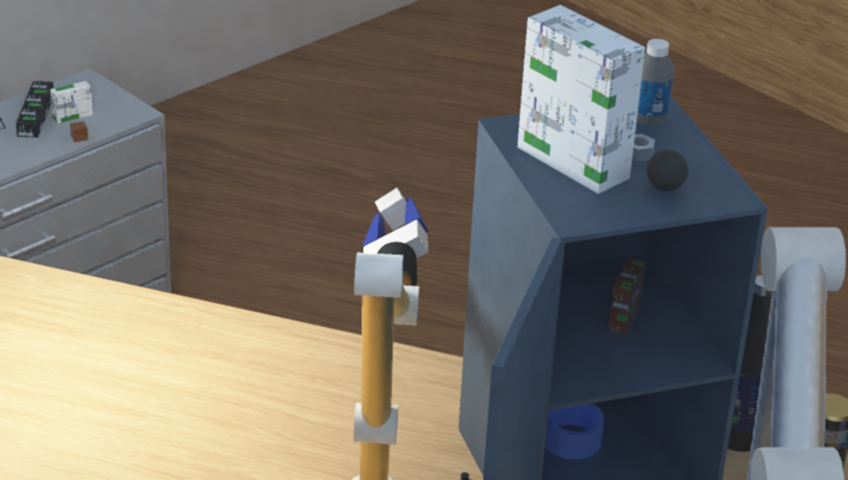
From this vantage point, how far off is the box near column 580, row 97?
253 cm
Taking the nut near column 642, row 148 as the closer one, how much farther is pixel column 344, row 360?
53 cm
How far off is the nut near column 642, row 148 from the box near column 580, row 97?
15 cm
how far is pixel column 621, row 449 from pixel column 344, row 360 in real life
49 cm
